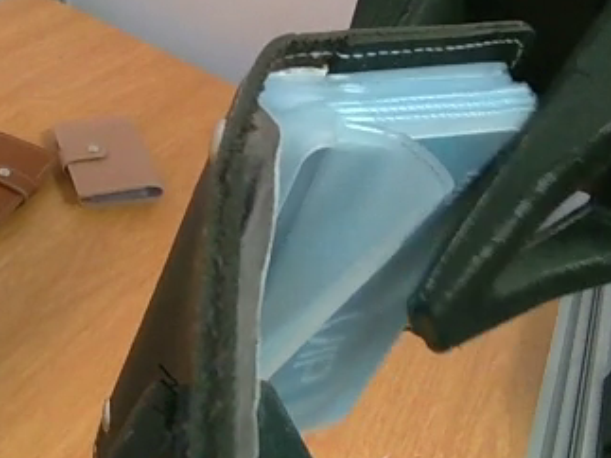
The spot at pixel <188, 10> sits 86 centimeters from the camera.
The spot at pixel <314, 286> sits 12 centimeters from the camera.
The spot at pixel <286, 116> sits 11 centimeters from the camera.
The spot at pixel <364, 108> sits 12 centimeters from the camera.
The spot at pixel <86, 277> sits 56 centimeters from the camera.
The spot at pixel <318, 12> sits 80 centimeters from the camera.
